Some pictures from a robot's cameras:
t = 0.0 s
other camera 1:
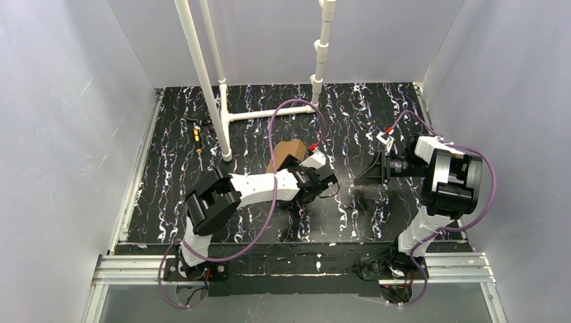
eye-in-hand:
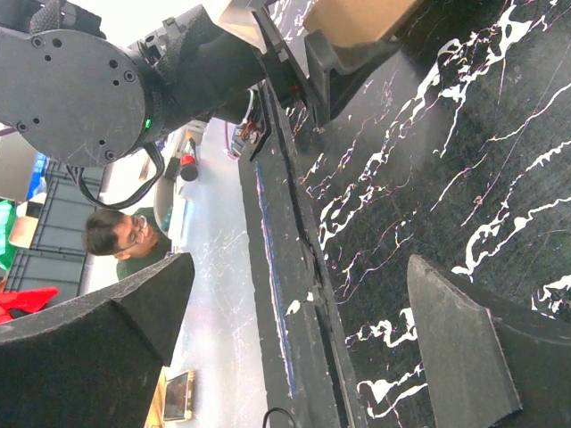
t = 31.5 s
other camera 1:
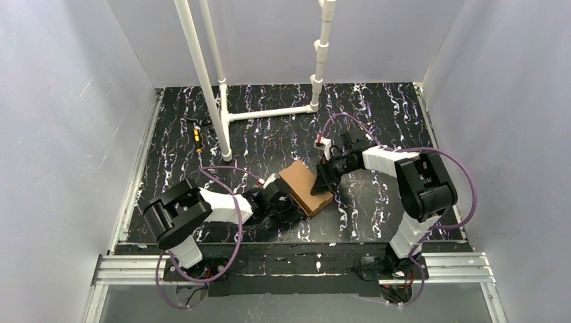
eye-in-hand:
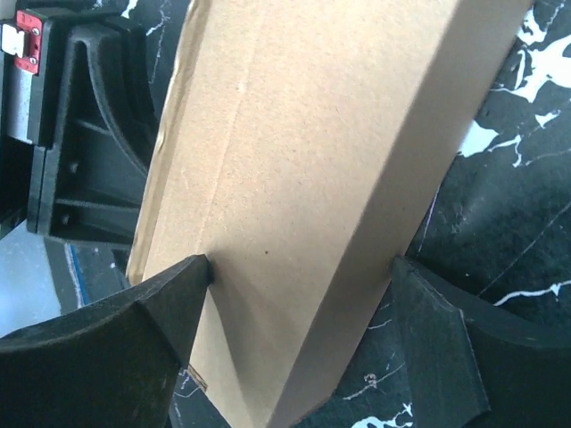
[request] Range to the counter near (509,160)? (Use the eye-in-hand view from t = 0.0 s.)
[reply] Seen from the camera, the counter near (509,160) lies at a depth of 8.6 inches.
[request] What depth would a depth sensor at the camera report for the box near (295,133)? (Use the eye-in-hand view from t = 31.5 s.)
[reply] The box near (295,133) sits 4.8 inches from the camera.
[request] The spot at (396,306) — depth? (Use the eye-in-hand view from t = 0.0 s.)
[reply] The range from the camera to the spot at (396,306) is 11.0 inches.
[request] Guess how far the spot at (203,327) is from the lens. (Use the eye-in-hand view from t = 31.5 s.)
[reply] Seen from the camera, the spot at (203,327) lies at a depth of 6.2 inches.
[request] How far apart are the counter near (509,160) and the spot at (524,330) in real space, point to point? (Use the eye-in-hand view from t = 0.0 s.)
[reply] A straight line from the counter near (509,160) to the spot at (524,330) would be 7.1 inches long.
